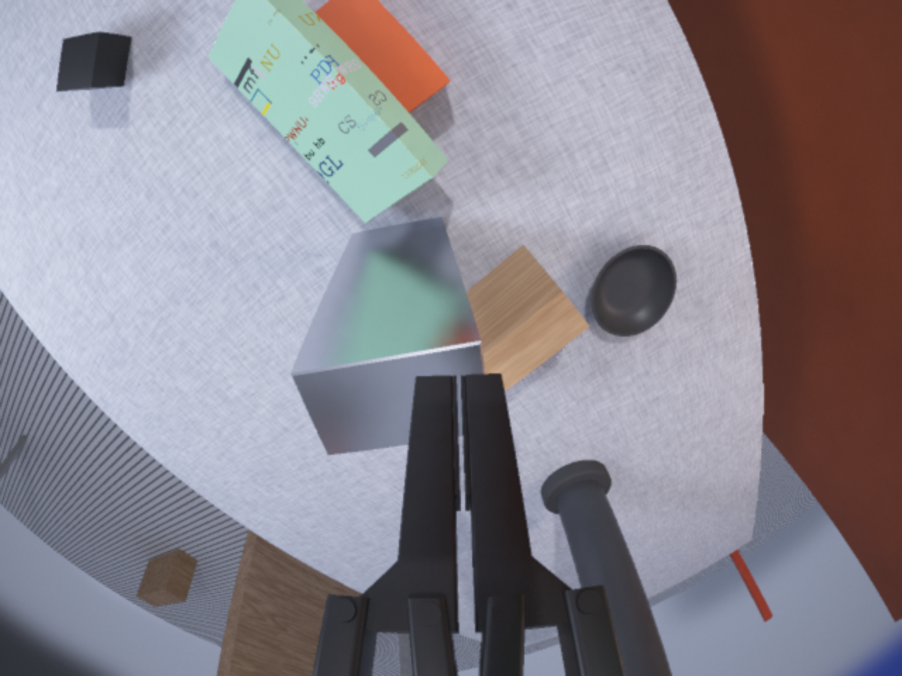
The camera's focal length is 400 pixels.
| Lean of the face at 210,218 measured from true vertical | 90° |
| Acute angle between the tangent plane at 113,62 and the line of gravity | 0° |
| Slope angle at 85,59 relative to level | 0° |
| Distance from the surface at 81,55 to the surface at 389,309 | 12 inches |
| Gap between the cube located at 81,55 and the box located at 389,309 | 9 inches |
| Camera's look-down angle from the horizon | 59° |
